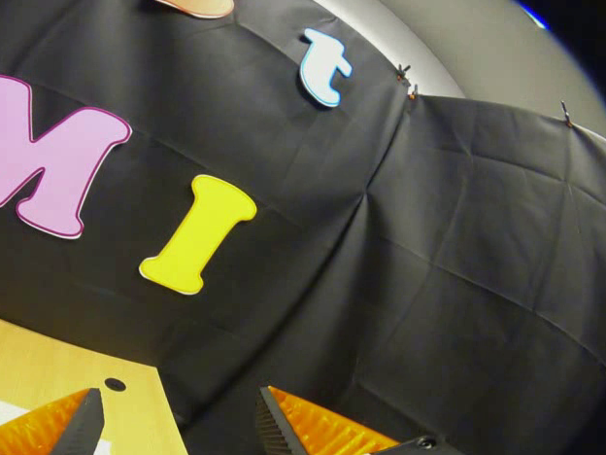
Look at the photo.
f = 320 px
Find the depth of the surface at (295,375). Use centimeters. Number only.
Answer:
82.5
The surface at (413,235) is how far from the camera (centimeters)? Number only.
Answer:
83.3
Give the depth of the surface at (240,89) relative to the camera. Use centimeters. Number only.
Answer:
60.5
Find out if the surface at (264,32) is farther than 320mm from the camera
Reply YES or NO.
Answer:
YES
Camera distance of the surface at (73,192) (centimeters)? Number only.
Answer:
46.2
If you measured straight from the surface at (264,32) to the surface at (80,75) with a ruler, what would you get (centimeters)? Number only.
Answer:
42.8
